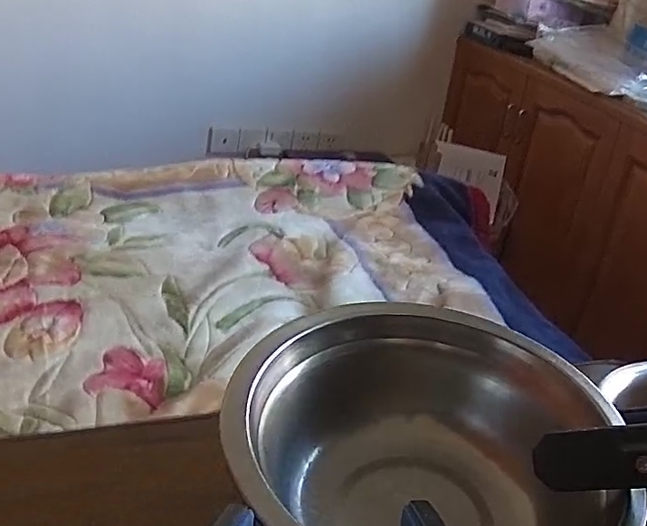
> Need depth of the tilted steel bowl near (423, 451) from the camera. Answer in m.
About 0.22 m.
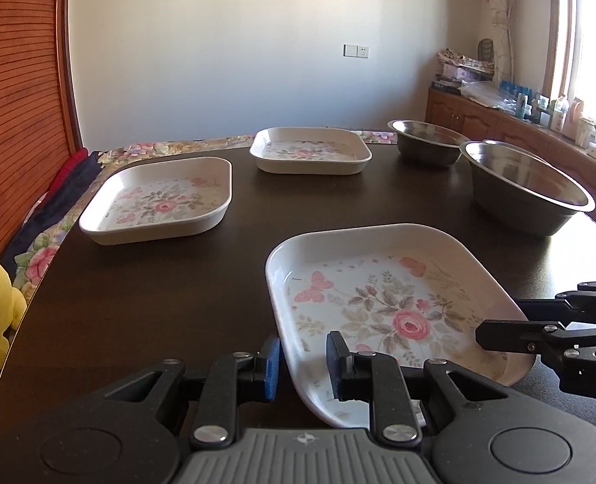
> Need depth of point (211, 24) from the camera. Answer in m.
About 1.57 m.
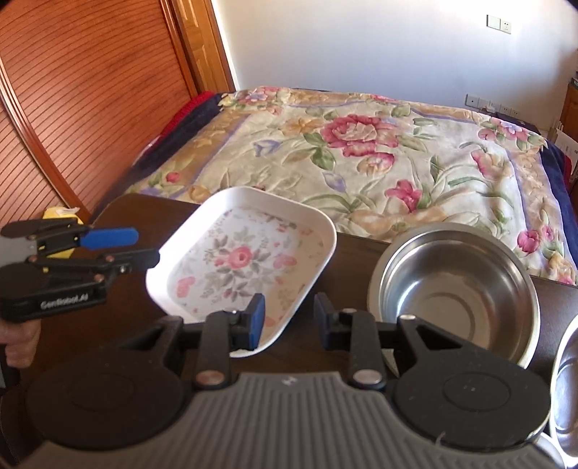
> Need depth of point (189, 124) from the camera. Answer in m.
About 0.90 m.
